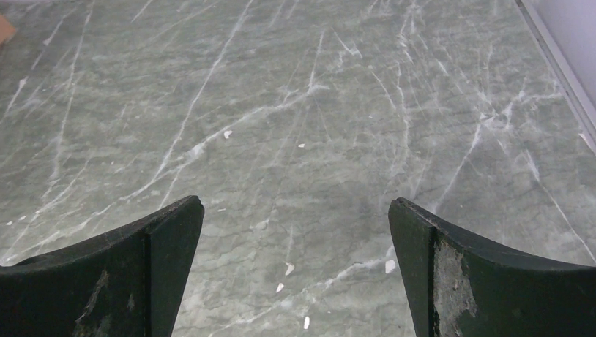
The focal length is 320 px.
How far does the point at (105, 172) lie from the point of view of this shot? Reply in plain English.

311 mm from the camera.

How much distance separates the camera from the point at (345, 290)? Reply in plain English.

238 mm.

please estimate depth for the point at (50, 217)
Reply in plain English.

Roughly 292 mm.

